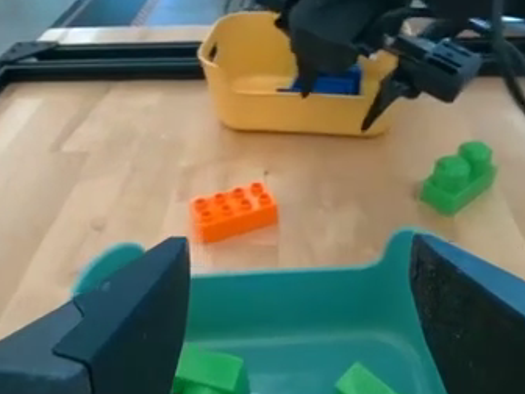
Which edge of the image, left or right, should be trimmed inward to remove the green block at [461, 179] while keeping the small studded orange plastic brick at [228, 213]? right
A person faces the camera. To push the small studded orange plastic brick at [228, 213] toward the green block at [461, 179], which way should they slide it, their left or right? left
